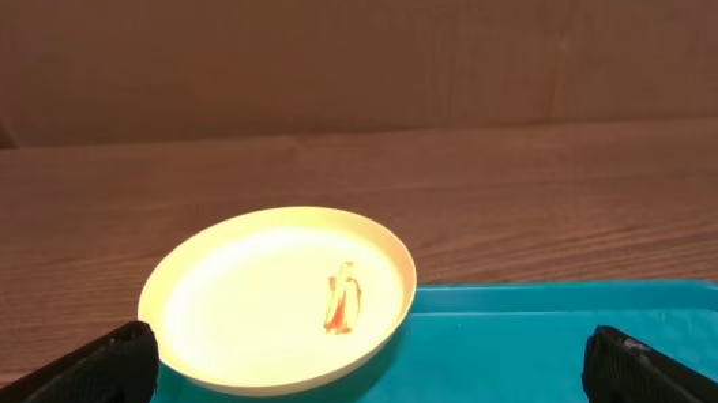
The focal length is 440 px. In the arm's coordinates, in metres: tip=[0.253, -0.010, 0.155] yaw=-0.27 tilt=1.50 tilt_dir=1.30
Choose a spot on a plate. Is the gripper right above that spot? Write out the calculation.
Plate: pixel (237, 298)
Spot straight below the gripper: below the image
Gap right in the image ≈ -0.096 m
Gap up in the image ≈ 0.171 m
Image right, in the arm's axes = (cos(yaw), sin(yaw)) = (cos(-0.27), sin(-0.27)) = (0.964, -0.267)
Image up, in the arm's axes = (-sin(yaw), cos(yaw)) = (0.267, 0.964)
Move = gap right × image right + gap up × image up = -0.096 × (0.964, -0.267) + 0.171 × (0.267, 0.964) = (-0.047, 0.190) m
Target = tip + move = (0.253, -0.010) + (-0.047, 0.190) = (0.206, 0.180) m
Distance to move = √((-0.047)² + 0.190²) = 0.196 m
Lined up (within 0.02 m)? 0.196 ≥ 0.02, so no
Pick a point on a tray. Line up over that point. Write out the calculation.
Tray: pixel (473, 372)
Spot straight below the gripper: below the image
Gap right in the image ≈ 0.064 m
Gap up in the image ≈ 0.117 m
Image right, in the arm's axes = (cos(yaw), sin(yaw)) = (cos(-0.27), sin(-0.27)) = (0.964, -0.267)
Image up, in the arm's axes = (-sin(yaw), cos(yaw)) = (0.267, 0.964)
Move = gap right × image right + gap up × image up = 0.064 × (0.964, -0.267) + 0.117 × (0.267, 0.964) = (0.093, 0.096) m
Target = tip + move = (0.253, -0.010) + (0.093, 0.096) = (0.346, 0.086) m
Distance to move = √(0.093² + 0.096²) = 0.134 m
Already lined up (within 0.02 m)? 0.134 ≥ 0.02, so no
